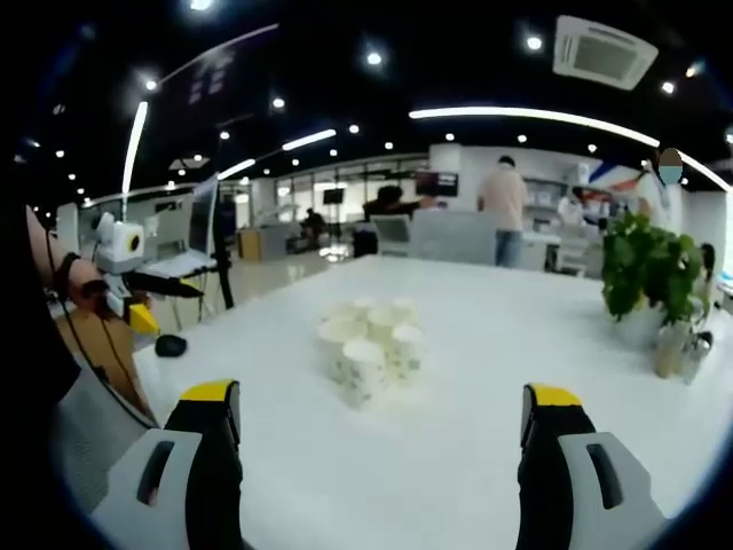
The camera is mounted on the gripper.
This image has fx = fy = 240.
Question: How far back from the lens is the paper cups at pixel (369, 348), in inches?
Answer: I'd say 12.2 in.

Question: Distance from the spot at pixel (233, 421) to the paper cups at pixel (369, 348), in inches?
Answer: Estimated: 9.7 in.

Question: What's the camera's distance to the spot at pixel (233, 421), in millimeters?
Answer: Depth: 71 mm.

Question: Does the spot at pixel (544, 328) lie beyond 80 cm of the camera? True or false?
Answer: false

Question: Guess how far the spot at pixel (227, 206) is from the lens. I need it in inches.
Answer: Depth: 180.0 in.

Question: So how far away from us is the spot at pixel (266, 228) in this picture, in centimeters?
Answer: Somewhere near 463.7 cm.

